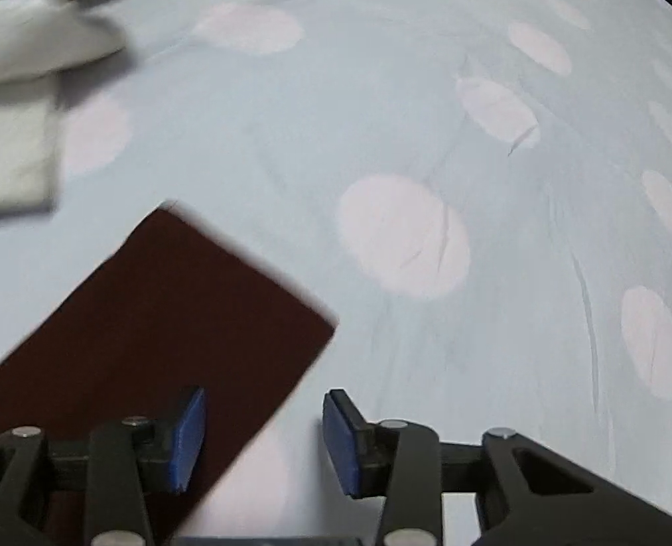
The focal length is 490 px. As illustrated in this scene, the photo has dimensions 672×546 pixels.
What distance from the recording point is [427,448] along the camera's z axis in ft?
0.286

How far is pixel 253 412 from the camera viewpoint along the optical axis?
0.172 m

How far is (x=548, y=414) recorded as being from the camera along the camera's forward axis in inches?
8.21

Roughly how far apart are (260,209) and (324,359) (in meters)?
0.074

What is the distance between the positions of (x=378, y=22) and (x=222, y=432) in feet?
0.984

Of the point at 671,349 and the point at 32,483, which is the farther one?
the point at 671,349

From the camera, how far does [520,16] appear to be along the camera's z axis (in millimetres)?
412

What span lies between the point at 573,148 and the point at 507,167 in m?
0.079

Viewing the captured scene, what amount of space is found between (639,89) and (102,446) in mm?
538

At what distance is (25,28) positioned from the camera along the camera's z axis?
0.170m

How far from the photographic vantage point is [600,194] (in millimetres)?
299

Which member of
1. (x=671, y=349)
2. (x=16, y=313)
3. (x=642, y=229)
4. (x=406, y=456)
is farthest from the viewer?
(x=642, y=229)

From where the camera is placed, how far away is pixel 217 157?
0.754ft

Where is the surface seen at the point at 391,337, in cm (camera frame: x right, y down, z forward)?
(2.4, 2.7, 20.6)

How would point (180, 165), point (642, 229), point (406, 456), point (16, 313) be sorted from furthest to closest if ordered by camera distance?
point (642, 229), point (180, 165), point (16, 313), point (406, 456)

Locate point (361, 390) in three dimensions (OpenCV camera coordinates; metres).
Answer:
(0.011, 0.046, 0.192)

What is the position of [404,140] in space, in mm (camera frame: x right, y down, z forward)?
(40, -73, 270)

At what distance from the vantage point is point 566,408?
8.37 inches

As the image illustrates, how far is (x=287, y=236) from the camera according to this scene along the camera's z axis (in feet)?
0.714

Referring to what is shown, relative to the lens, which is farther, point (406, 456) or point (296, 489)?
point (296, 489)

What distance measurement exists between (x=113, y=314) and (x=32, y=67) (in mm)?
130

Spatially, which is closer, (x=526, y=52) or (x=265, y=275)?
(x=265, y=275)

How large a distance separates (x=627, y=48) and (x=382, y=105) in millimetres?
411
